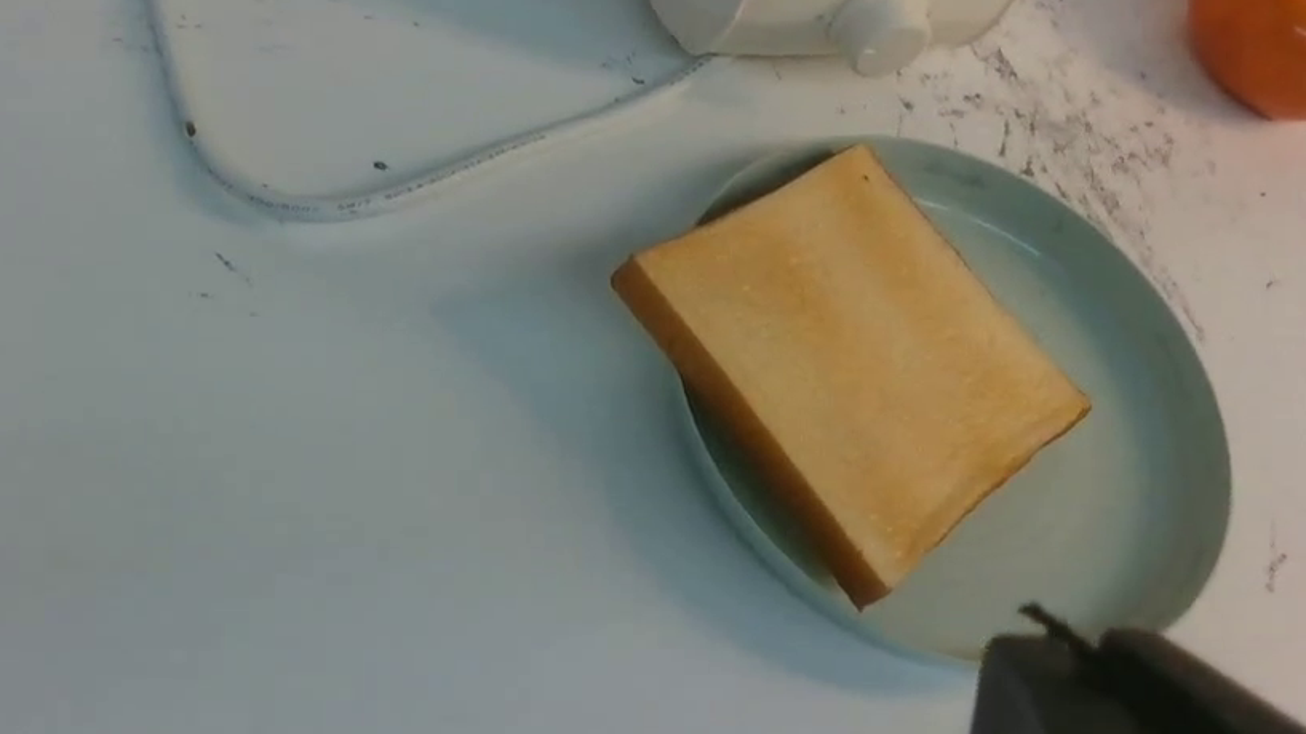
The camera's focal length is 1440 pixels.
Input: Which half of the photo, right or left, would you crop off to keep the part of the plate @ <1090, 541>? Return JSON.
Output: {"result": "left"}
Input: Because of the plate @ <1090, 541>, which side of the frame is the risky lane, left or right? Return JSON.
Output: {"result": "right"}
